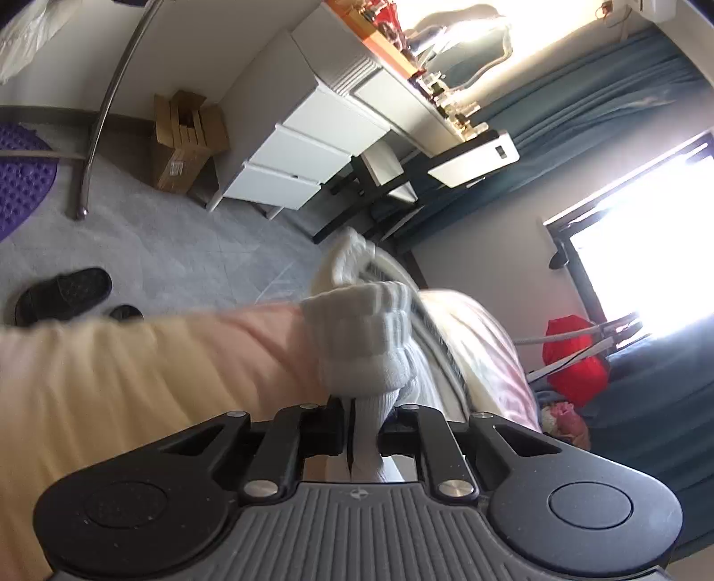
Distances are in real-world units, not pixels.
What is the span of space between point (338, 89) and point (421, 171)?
49.3cm

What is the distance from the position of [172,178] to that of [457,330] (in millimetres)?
1006

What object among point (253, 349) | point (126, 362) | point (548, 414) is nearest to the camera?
point (126, 362)

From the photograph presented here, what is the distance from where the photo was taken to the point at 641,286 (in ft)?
4.376

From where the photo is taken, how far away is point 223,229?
3.628 feet

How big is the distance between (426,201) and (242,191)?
86.8cm

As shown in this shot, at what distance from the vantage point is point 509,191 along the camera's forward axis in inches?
63.48

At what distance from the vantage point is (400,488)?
0.199 feet

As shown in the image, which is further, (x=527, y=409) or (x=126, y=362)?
(x=527, y=409)

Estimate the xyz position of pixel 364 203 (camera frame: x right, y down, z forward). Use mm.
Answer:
(22, -433, 1289)

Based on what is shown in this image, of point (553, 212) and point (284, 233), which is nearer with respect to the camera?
point (284, 233)

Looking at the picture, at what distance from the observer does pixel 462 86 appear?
1269 millimetres

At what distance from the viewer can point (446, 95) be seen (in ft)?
4.040

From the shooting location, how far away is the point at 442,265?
1.919m

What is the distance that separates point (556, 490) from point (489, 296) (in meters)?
1.844

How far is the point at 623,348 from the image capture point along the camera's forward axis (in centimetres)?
128.4

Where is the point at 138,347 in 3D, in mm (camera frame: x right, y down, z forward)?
(-164, 27, 207)

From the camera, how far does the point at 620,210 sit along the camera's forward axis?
1.370m

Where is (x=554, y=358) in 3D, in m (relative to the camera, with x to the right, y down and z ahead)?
(0.841, 0.201, 1.254)

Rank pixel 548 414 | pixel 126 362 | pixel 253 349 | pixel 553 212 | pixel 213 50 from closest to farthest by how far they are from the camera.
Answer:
pixel 126 362, pixel 253 349, pixel 213 50, pixel 548 414, pixel 553 212

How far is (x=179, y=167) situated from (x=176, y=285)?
1.306ft

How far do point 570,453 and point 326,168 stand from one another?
1.170 meters

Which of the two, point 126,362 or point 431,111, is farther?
point 431,111
